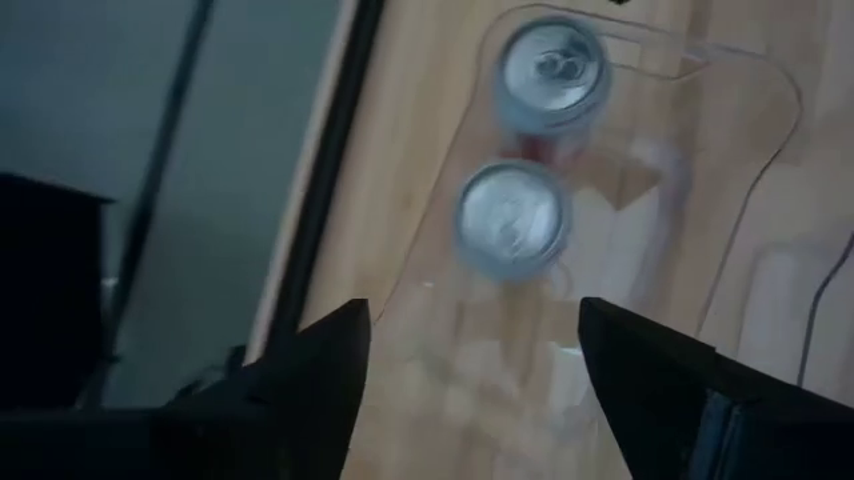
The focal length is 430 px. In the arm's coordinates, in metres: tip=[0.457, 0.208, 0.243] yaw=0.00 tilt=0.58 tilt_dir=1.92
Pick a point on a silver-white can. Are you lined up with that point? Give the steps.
Silver-white can: at (511, 215)
Where the gripper would land: (510, 327)
Offset right in the picture ≈ 0.008 m
Offset up in the picture ≈ 0.052 m
Picture right, in the arm's axes = (cos(yaw), sin(yaw)) = (cos(0.00), sin(0.00)) = (1.000, 0.000)
Picture up, in the arm's axes = (-sin(yaw), cos(yaw)) = (0.000, 1.000)
Move = offset right × picture right + offset up × picture up = 0.008 × (1.000, 0.000) + 0.052 × (0.000, 1.000) = (0.008, 0.052) m
Target = tip + move = (0.457, 0.208) + (0.008, 0.052) = (0.465, 0.260) m
Length of the move = √(0.008² + 0.052²) = 0.053 m
Lined up (within 0.02 m)? 0.053 ≥ 0.02, so no
